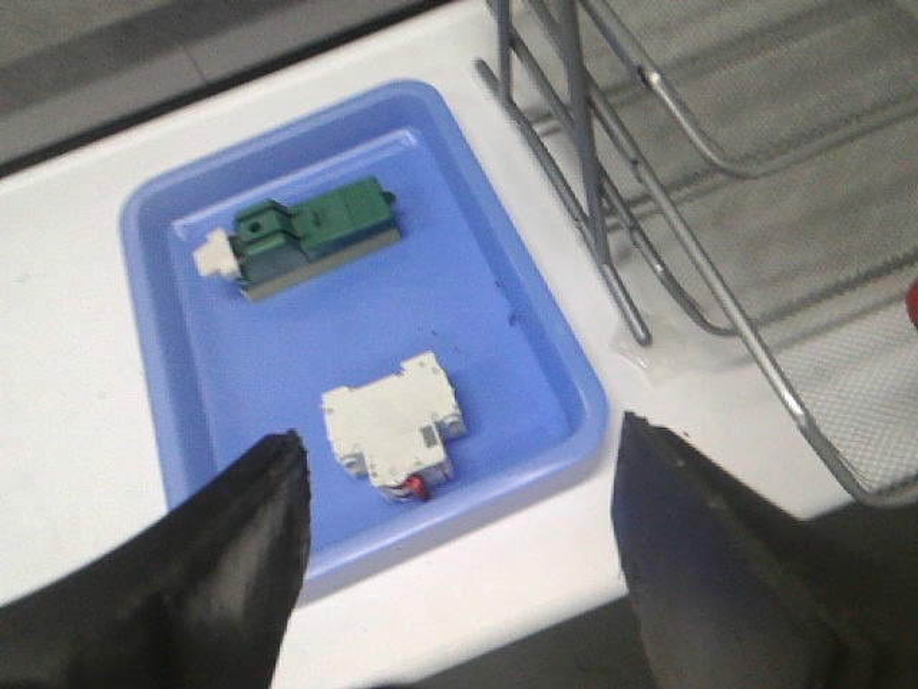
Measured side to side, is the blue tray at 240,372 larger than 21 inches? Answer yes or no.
No.

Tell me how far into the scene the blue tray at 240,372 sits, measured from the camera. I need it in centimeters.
The depth is 47.7 centimeters.

